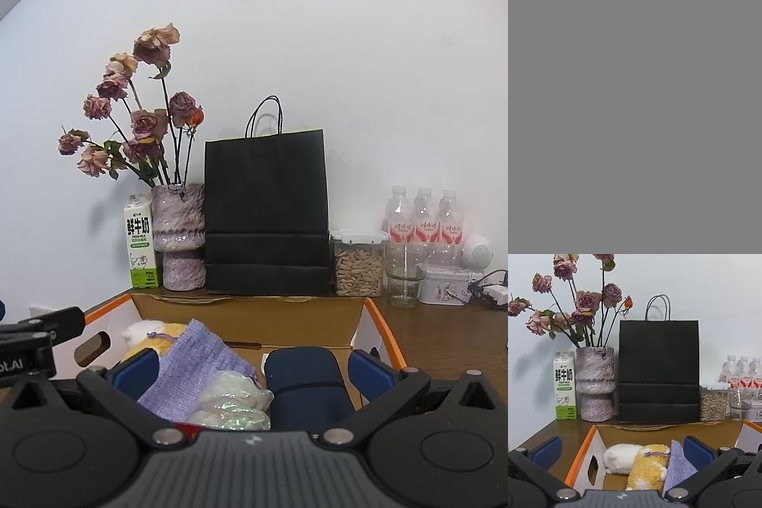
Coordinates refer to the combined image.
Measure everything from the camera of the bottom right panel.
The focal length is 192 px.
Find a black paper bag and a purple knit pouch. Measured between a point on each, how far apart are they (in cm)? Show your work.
Black paper bag: at (659, 373), depth ≈ 57.0 cm
Purple knit pouch: at (678, 468), depth ≈ 25.2 cm
Offset across the image ≈ 16.6 cm
Depth offset = 57.0 - 25.2 = 31.8 cm
Distance = √(offset across the image² + depth offset²) = √(16.6² + 31.8²) = 35.9 cm
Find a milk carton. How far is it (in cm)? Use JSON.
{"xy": [565, 385], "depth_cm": 61.8}
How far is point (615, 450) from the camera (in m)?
0.305
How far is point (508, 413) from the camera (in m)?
0.768
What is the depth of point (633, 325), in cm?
56.6
